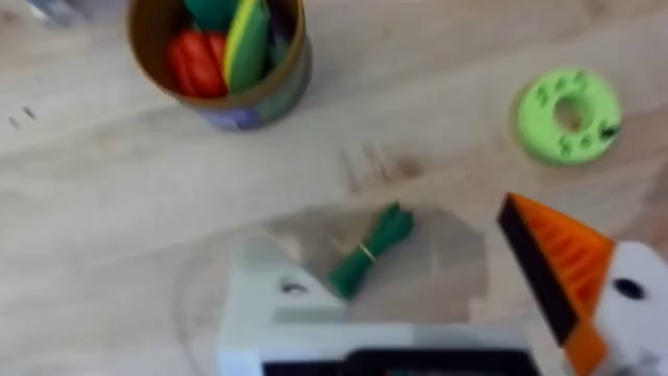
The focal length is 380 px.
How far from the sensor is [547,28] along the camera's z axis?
38.4 cm

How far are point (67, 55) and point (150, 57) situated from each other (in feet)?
0.529

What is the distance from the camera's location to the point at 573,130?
37.0cm

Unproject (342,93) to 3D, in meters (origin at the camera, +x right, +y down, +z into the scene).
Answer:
(0.012, -0.100, 0.388)

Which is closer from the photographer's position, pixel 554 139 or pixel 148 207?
pixel 554 139

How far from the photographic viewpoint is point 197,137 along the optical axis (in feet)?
1.281

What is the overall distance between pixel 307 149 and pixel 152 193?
0.536ft

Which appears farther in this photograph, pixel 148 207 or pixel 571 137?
pixel 148 207

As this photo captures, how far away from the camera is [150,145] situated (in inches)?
15.43

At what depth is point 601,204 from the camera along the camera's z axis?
36.5 cm

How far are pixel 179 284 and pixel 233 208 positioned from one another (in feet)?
0.299

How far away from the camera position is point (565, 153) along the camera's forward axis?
35.8cm

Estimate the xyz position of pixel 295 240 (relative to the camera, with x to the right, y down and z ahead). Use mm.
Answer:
(-35, 48, 375)

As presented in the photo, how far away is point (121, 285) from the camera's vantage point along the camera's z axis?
14.85 inches

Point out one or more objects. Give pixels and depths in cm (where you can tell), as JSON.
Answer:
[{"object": "dark green vegetable", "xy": [371, 251], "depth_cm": 34.7}, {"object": "bare white holder", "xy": [277, 298]}, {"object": "bucket", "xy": [219, 52], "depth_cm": 33.5}]

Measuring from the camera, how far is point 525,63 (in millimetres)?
382

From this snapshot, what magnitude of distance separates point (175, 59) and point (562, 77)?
14.07 inches
